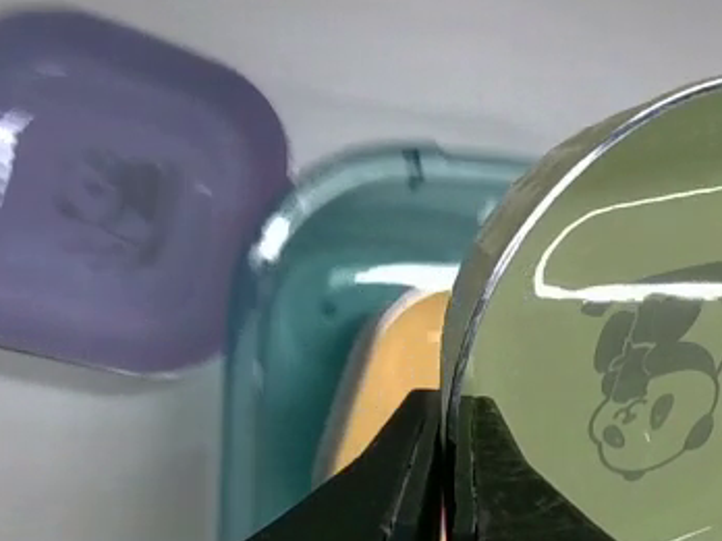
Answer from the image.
**How far back from the lens is the surface at 671,521?**
Approximately 7.0 inches.

**I need the actual distance from the surface at 563,345 to the surface at 310,216, not the on-screen one.**
Approximately 7.5 inches.

**Find out if the surface at 563,345 is farther than 3 inches from the camera
(Y/N)**
Y.

**Give me the range from the camera to the surface at 214,42.**
Approximately 16.2 inches.

**For this photo, is the surface at 310,216 or the surface at 501,77 closer to the camera?**
The surface at 310,216.

**Depth of the surface at 245,150 from the viewer?**
Approximately 15.5 inches.

**How far off is the surface at 322,415 from whoever took this picture?**
Approximately 15.8 inches.

